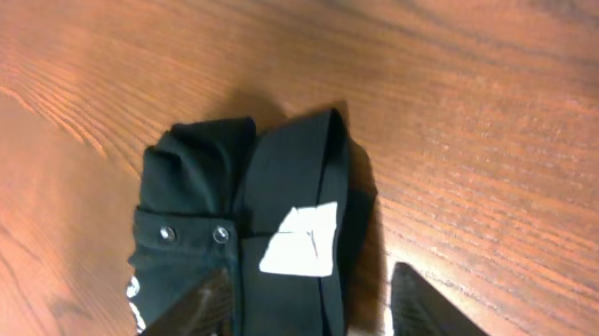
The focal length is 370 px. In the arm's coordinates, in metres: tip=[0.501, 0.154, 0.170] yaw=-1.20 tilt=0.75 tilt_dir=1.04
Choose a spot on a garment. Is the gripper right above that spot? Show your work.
Garment: pixel (228, 177)
Going straight down, the gripper lands at: (441, 242)
Error right in the picture ≈ -0.143 m
Error up in the picture ≈ 0.045 m
Picture right, in the arm's axes = (cos(yaw), sin(yaw)) = (cos(-1.20), sin(-1.20)) = (0.362, -0.932)
Picture up, in the arm's axes = (-sin(yaw), cos(yaw)) = (0.932, 0.362)
Move = error right × picture right + error up × picture up = -0.143 × (0.362, -0.932) + 0.045 × (0.932, 0.362) = (-0.010, 0.150) m
Target = tip + move = (0.501, 0.154) + (-0.010, 0.150) = (0.491, 0.304) m
Length of the move = √((-0.010)² + 0.150²) = 0.150 m
Lined up (within 0.02 m)? 0.150 ≥ 0.02, so no
